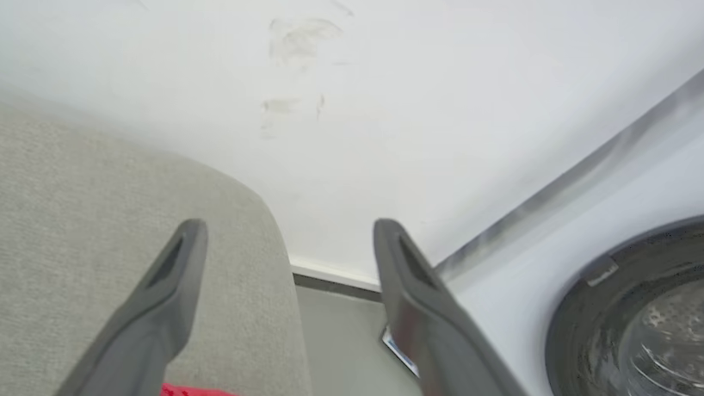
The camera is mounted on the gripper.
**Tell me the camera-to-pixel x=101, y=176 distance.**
around 31.4 centimetres

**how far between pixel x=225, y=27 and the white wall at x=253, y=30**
around 3.2 centimetres

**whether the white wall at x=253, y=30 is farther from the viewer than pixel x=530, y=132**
no

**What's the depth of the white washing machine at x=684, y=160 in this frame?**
around 61.8 centimetres

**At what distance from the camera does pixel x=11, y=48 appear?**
around 40.4 centimetres

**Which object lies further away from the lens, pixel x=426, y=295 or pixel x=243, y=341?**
pixel x=243, y=341

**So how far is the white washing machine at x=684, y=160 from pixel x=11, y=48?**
around 84.1 centimetres

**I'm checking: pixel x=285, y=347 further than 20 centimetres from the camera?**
yes

